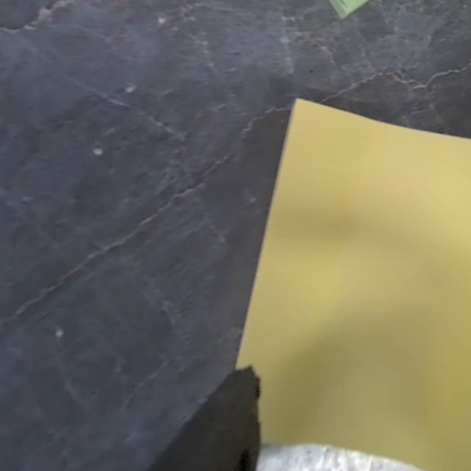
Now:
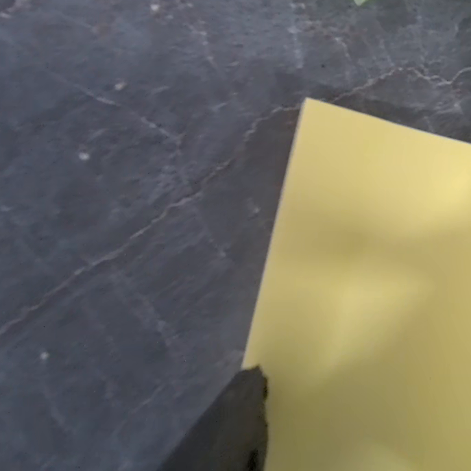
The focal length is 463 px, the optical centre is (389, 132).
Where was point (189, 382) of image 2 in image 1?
[192, 358]
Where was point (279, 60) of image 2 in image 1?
[272, 67]
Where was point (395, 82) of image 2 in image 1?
[375, 85]
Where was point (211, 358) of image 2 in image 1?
[212, 335]
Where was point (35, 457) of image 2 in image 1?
[50, 428]
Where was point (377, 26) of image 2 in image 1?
[359, 36]
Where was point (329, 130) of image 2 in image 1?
[318, 128]
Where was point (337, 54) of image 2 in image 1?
[324, 61]
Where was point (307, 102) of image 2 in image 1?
[297, 103]
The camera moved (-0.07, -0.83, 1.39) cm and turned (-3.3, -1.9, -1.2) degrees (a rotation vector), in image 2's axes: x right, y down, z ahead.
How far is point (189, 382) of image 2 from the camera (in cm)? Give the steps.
Same point in image 1: (192, 358)
Lens distortion: small, but non-square pixels can throw off triangulation
Depth by eye ≈ 10.3 cm
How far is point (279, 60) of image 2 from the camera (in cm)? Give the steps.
Same point in image 1: (272, 67)
Lens distortion: small
Corrected for the turn = (272, 67) rotated by (3.3, 1.9, 1.2) degrees = (289, 38)
Shift in y = 38 - 60 = -22 px
Pixels from centre = 38 - 132 = -94 px
Depth = (focal length * move down - pixels from centre * move ahead) / shift = (463 * (-0.83) - (-94) * 1.39) / (-22) = (-384.29 - (-130.66)) / (-22) = -253.63 / (-22) = 11.5 cm
